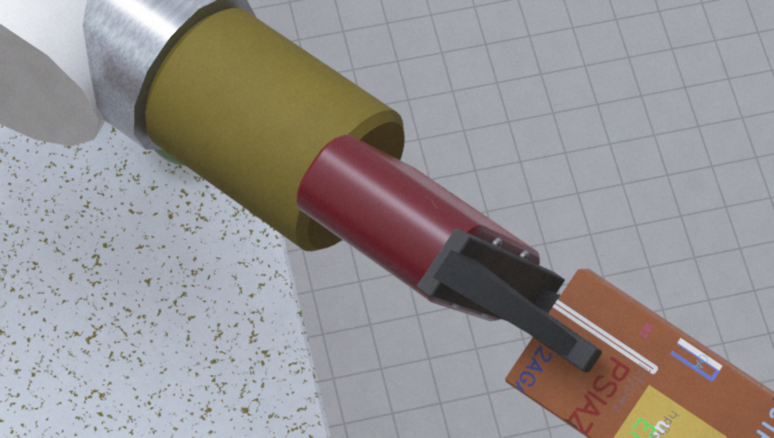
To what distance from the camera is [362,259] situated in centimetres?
192.4

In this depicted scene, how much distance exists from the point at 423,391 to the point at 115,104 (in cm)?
115.8

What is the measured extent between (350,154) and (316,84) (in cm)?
4.5

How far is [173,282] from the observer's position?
99.3 cm

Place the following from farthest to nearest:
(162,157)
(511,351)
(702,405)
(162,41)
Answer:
(511,351) → (162,157) → (162,41) → (702,405)

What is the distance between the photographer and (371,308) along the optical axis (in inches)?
74.90

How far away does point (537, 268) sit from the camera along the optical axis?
71.9 centimetres

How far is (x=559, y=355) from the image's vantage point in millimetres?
641

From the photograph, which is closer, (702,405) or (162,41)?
(702,405)

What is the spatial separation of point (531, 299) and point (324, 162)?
103 mm

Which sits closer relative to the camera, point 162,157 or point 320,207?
point 320,207

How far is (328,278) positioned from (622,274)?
274mm

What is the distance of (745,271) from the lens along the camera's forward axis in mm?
1928

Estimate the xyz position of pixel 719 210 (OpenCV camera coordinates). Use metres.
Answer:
(0.316, -0.008, 1.956)

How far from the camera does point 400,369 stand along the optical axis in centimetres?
187.7

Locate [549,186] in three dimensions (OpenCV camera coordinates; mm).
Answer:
(154, -31, 1963)

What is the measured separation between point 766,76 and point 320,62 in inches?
53.32

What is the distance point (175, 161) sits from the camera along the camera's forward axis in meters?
0.999

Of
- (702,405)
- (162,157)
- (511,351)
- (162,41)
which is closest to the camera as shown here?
(702,405)

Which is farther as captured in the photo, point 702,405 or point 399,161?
point 399,161

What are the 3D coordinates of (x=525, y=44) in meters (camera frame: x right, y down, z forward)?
(0.136, -0.172, 2.032)

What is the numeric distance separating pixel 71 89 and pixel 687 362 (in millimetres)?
244

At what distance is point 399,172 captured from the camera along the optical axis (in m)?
0.677
